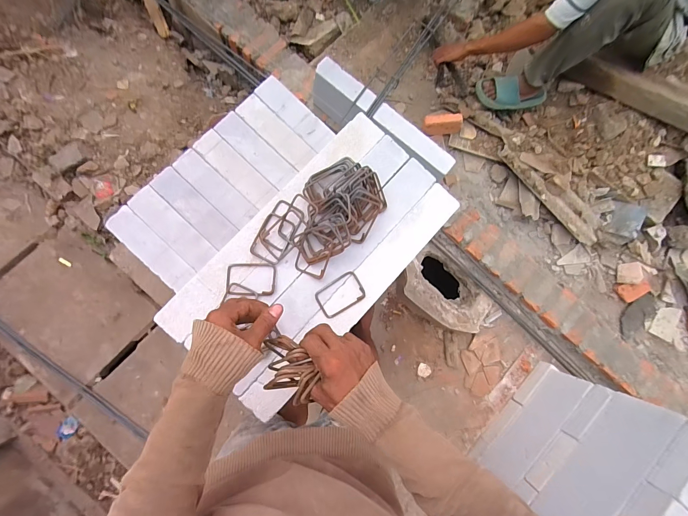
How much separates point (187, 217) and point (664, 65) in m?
1.813

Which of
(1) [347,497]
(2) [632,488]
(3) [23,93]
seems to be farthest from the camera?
(3) [23,93]

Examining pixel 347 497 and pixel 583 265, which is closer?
pixel 347 497

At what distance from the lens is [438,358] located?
51.95 inches

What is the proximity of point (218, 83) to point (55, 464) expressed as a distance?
170.1 cm

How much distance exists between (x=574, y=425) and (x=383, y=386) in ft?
3.248

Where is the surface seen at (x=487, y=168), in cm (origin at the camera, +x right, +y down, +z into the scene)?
(61.1, -38.0, 139.1)

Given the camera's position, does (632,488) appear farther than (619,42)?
No

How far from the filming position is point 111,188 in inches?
50.43

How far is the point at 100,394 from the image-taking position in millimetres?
1331

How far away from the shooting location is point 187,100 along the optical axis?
54.17 inches

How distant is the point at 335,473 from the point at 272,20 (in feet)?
5.295

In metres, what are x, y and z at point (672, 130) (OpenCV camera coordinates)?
(1.274, -0.496, 1.271)

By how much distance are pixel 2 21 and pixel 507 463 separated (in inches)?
95.32

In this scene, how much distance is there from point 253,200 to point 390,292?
699 mm

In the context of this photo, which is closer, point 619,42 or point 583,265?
point 619,42

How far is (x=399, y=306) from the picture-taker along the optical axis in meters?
1.330

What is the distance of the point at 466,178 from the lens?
138.6 centimetres

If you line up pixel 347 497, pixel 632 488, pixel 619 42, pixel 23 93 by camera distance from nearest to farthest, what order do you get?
1. pixel 347 497
2. pixel 632 488
3. pixel 619 42
4. pixel 23 93

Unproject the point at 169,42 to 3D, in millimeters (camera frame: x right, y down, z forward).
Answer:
(-734, -909, 1382)

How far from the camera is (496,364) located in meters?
1.333

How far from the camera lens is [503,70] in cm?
135.2

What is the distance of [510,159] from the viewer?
1.320 m
